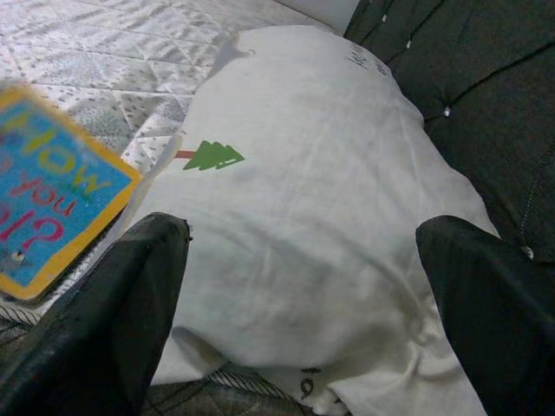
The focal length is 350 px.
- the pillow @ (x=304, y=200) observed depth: 0.26 m
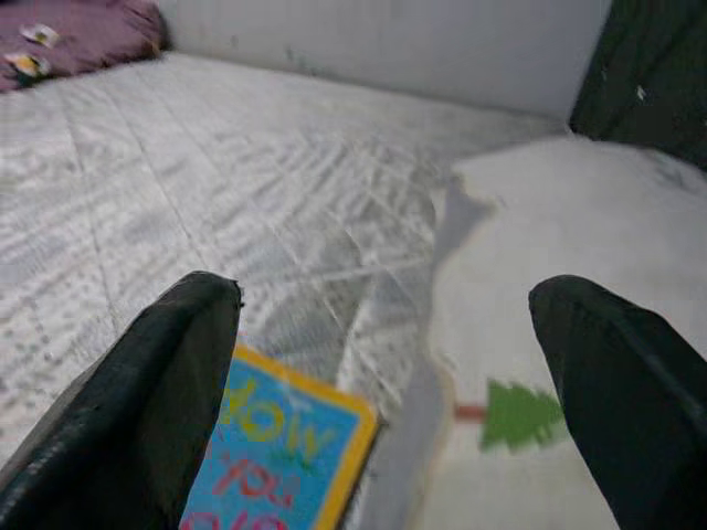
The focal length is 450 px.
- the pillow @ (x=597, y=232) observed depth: 0.31 m
